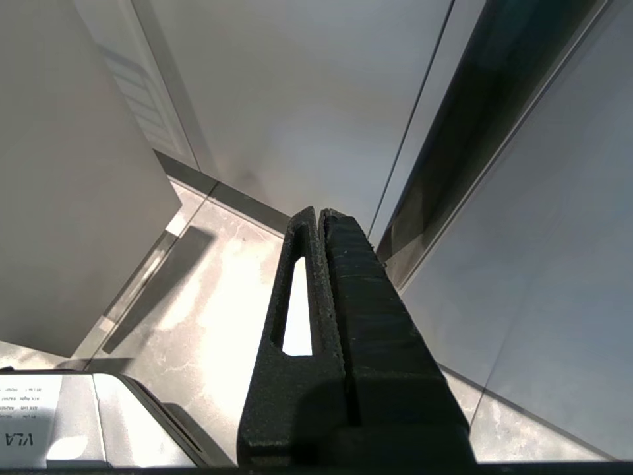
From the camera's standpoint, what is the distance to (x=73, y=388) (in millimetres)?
453

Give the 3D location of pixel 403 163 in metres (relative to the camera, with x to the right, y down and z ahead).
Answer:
(0.092, -0.079, 0.459)

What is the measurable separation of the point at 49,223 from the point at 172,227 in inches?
13.62

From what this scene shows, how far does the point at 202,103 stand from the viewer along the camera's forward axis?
1.767 ft

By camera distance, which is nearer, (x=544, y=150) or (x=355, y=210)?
(x=544, y=150)

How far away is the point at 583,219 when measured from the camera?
0.289m

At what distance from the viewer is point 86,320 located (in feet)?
2.050

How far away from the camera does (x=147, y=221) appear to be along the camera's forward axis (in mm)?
629

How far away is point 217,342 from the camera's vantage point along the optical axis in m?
0.722

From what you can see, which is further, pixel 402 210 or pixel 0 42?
pixel 402 210

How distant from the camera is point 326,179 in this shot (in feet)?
1.764

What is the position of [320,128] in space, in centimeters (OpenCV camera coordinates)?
(0.3, -11.5, 45.4)

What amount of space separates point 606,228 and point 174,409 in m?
0.635

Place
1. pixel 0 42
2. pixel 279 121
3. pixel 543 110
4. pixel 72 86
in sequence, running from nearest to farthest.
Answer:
pixel 543 110, pixel 0 42, pixel 72 86, pixel 279 121

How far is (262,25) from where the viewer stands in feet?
1.220

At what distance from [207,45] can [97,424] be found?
41.7cm

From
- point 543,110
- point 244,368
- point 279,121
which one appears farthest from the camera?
point 244,368

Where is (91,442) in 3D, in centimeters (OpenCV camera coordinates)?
(-23.5, 21.5, 42.9)

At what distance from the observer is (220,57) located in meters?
0.441

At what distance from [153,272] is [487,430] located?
0.631 meters

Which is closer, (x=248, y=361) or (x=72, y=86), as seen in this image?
(x=72, y=86)

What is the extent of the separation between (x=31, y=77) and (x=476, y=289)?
0.457 m

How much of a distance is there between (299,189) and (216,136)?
0.456ft
